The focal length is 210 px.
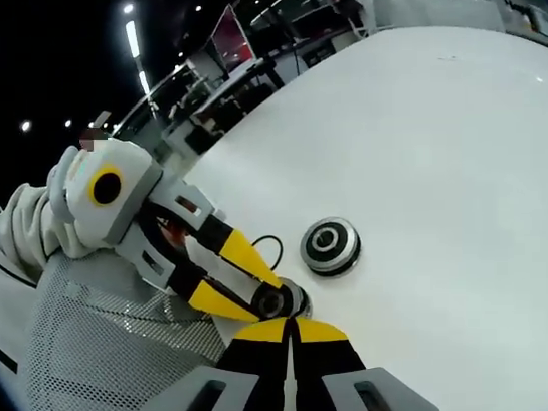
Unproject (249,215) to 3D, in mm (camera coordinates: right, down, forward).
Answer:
(-28, 12, 245)

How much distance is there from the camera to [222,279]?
0.664 ft

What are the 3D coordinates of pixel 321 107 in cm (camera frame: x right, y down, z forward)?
(8.1, -17.5, 34.1)

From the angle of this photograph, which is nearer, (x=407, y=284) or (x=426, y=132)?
(x=407, y=284)

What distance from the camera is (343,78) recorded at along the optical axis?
39.5 cm

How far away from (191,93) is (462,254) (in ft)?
12.604

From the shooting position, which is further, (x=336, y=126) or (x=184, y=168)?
(x=184, y=168)

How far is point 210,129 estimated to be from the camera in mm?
3479

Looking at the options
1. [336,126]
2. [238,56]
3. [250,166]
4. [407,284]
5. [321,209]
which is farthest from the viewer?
[238,56]

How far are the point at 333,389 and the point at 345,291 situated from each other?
9.1 centimetres

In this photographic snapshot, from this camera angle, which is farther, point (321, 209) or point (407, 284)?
point (321, 209)

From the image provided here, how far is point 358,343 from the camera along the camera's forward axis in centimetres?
10.0

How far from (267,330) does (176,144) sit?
12.500ft

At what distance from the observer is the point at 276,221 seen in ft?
0.697

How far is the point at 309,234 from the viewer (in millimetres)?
155

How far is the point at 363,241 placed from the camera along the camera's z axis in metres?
0.144

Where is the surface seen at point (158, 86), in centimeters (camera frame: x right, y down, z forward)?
(-234.2, -235.0, 328.9)

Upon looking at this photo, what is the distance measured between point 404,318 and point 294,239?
0.369 feet

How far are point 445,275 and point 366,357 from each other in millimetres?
69

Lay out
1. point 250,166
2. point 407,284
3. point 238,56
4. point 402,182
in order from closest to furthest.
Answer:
point 407,284 < point 402,182 < point 250,166 < point 238,56

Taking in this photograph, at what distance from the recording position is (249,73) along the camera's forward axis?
58.6 centimetres

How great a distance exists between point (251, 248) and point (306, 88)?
0.471 metres

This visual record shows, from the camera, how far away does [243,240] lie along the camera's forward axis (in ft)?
0.459
